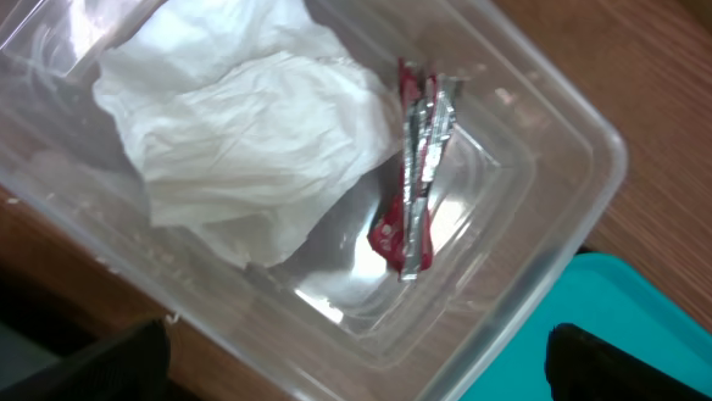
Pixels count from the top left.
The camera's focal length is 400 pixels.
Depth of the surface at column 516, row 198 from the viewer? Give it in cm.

28.5 centimetres

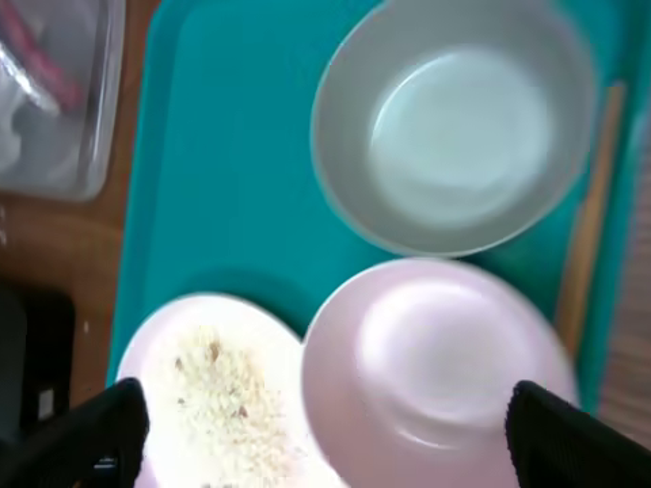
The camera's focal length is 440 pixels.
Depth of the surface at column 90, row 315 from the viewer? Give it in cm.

36.1 centimetres

